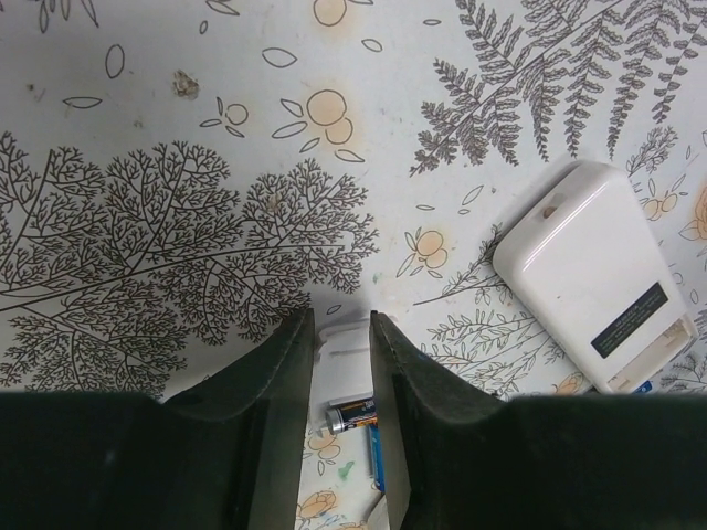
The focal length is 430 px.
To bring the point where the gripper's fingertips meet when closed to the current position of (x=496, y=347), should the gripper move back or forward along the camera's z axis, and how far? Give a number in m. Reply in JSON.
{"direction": "forward", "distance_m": 0.041}

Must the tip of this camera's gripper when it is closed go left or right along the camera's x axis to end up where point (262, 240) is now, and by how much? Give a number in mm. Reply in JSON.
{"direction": "left", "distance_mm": 24}

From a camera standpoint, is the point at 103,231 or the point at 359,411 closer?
the point at 103,231

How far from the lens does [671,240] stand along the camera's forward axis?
0.643 feet

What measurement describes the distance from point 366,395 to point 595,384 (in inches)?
4.57

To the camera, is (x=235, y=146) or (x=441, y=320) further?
(x=441, y=320)

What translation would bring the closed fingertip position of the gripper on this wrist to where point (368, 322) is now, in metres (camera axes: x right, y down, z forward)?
(0.010, 0.002, 0.010)

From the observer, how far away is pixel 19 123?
99 millimetres

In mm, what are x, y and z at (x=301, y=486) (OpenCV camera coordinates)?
(-20, 97, 192)

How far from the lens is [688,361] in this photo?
0.836 ft

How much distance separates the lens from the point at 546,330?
0.646 ft

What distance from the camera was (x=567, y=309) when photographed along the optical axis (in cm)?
16.6

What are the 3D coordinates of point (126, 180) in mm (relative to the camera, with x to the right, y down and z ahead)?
(-57, -23, 112)

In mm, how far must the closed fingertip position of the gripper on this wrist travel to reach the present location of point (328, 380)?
31

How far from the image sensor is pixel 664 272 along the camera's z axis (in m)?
0.175

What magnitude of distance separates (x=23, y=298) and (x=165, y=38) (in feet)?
0.260

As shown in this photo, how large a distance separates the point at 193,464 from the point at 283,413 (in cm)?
3.9

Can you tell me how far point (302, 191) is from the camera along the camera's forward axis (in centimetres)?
12.9

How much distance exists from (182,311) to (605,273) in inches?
6.03

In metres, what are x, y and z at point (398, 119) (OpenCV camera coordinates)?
(0.016, -0.044, 0.128)

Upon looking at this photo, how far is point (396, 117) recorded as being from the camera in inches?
5.03

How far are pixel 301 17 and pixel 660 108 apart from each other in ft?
0.450

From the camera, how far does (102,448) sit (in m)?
0.031

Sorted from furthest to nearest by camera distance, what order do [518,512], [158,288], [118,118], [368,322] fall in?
[368,322]
[158,288]
[118,118]
[518,512]

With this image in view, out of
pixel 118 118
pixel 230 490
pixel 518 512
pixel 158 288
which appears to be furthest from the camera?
pixel 158 288

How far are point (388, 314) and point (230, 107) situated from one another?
0.090m

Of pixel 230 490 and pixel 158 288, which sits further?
pixel 158 288
